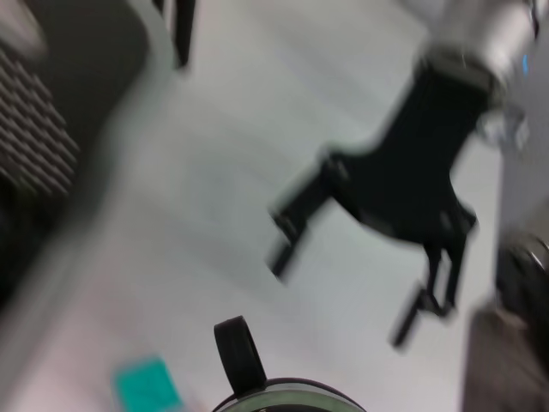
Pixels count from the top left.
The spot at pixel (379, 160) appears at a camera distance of 0.315 meters.
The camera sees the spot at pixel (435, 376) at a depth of 0.449 meters.
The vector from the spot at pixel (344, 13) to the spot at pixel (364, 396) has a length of 0.508 meters.
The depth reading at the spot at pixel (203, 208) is 0.437 meters.
